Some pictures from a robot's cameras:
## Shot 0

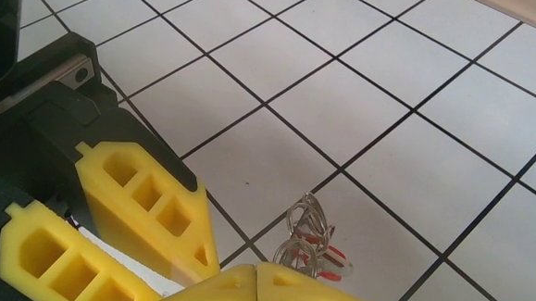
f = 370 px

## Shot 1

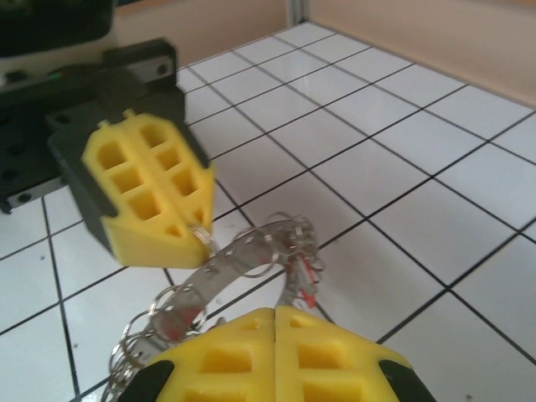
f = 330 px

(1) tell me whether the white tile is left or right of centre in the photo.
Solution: right
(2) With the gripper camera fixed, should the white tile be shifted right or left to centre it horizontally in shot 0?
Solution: left
